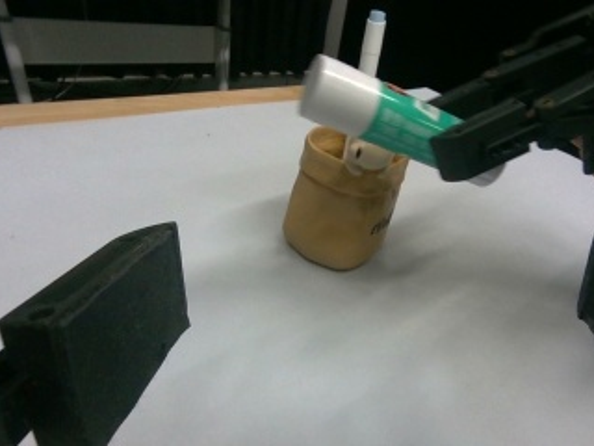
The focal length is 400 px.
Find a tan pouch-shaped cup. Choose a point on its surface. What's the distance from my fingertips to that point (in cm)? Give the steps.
Where the fingertips would meet: pixel (377, 250), depth ≈ 11.4 cm
Tan pouch-shaped cup: pixel (342, 201), depth ≈ 24.9 cm
Ahead = object depth - fingertip depth = 24.9 - 11.4 = 13.5 cm
Right of the fingertips ≈ -1.0 cm
Down from the fingertips ≈ -2.1 cm
Total distance = √(ahead² + right² + down²) = √(13.5² + (-1.0)² + (-2.1)²) = 13.7 cm
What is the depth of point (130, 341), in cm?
6.7
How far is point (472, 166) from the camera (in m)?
0.175
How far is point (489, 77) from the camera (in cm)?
20.0
